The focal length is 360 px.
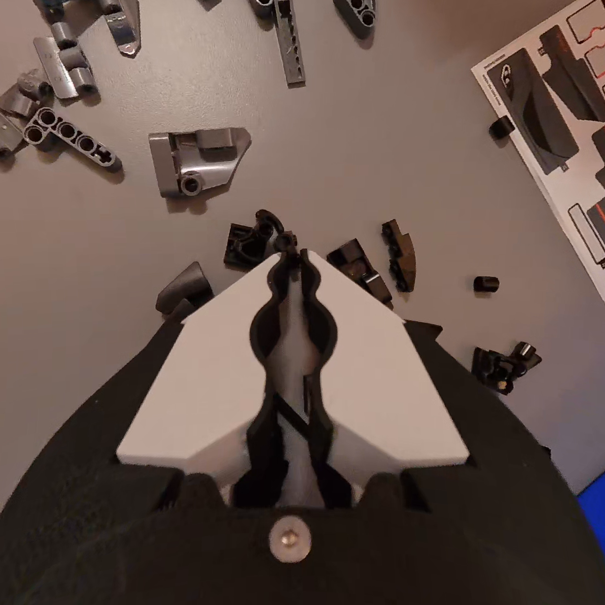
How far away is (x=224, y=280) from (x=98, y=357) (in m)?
0.059

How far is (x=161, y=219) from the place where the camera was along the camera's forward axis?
14.6cm

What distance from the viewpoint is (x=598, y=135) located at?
179 mm

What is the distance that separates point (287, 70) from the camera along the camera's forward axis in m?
0.148

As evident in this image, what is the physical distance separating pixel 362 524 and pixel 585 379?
0.187 metres

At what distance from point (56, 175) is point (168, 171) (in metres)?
0.046

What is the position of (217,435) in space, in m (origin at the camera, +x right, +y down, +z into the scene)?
(-0.016, 0.024, 0.067)

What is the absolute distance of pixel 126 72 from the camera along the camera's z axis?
0.140 metres

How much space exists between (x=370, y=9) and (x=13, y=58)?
14.3 cm

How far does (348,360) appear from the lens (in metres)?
0.085

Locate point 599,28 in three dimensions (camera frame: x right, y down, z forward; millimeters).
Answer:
(145, -135, 175)

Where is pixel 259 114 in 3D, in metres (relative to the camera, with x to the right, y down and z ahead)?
(-0.019, -0.081, 0.150)

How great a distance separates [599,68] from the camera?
17.7 centimetres

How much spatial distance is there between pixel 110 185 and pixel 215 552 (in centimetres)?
13.9

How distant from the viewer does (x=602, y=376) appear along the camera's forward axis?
187 mm

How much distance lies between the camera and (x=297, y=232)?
15.6 centimetres

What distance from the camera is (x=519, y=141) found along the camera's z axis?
0.563 ft

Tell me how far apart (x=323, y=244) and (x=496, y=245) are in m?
0.084
